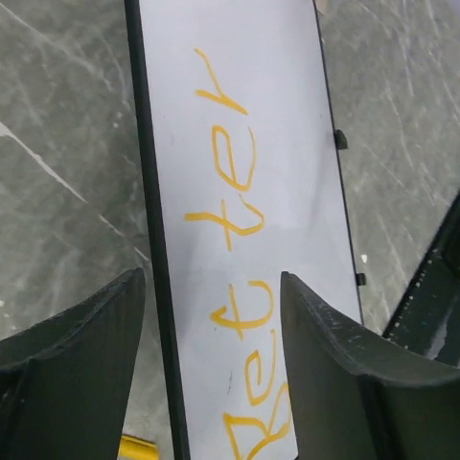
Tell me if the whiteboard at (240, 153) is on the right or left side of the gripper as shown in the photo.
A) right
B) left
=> A
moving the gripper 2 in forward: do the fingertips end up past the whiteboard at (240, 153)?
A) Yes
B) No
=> B
